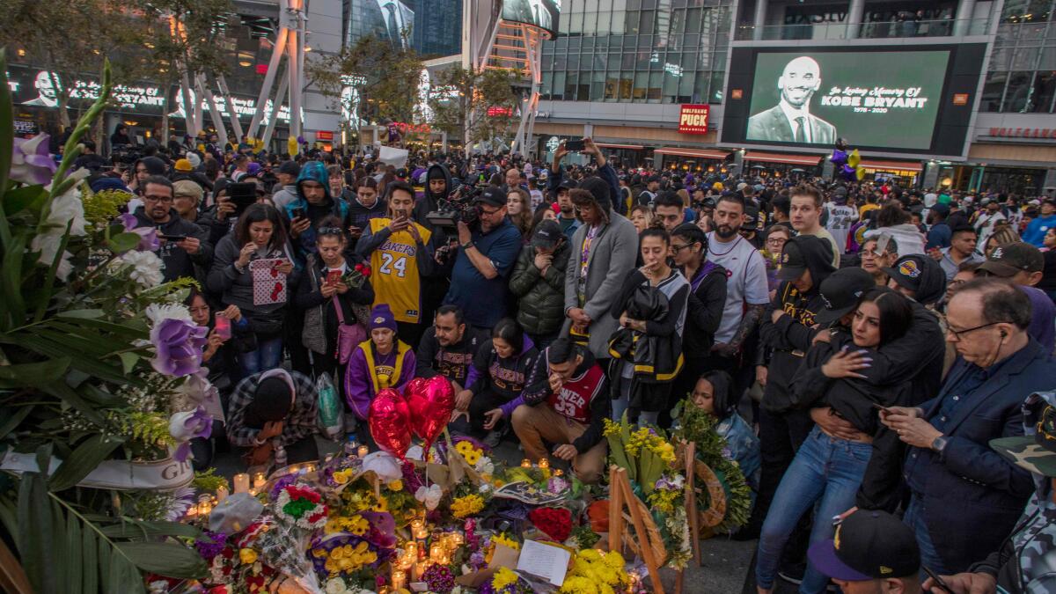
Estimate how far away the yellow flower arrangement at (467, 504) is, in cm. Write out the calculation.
Opposite edges: (450, 510), (485, 501)
Real size ≈ 17.1 cm
Apparent size = sqrt((485 - 450)^2 + (510 - 501)^2) = 36 px
Focal length ≈ 580 px
Distance = focal length * real size / apparent size = 580 * 17.1 / 36 = 275.5 cm
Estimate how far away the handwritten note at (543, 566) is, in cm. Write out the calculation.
Opposite edges: (519, 554), (567, 570)
Real size ≈ 21.0 cm
Apparent size = sqrt((567 - 519)^2 + (570 - 554)^2) = 51 px
Distance = focal length * real size / apparent size = 580 * 21.0 / 51 = 238.8 cm
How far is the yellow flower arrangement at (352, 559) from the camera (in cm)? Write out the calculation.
Opposite edges: (327, 567), (376, 552)
Real size ≈ 20.8 cm
Apparent size = sqrt((376 - 327)^2 + (567 - 552)^2) = 51 px
Distance = focal length * real size / apparent size = 580 * 20.8 / 51 = 236.5 cm
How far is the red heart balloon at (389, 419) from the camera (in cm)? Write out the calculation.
Opposite edges: (389, 387), (394, 457)
Real size ≈ 30.9 cm
Apparent size = sqrt((394 - 389)^2 + (457 - 387)^2) = 70 px
Distance = focal length * real size / apparent size = 580 * 30.9 / 70 = 256.0 cm
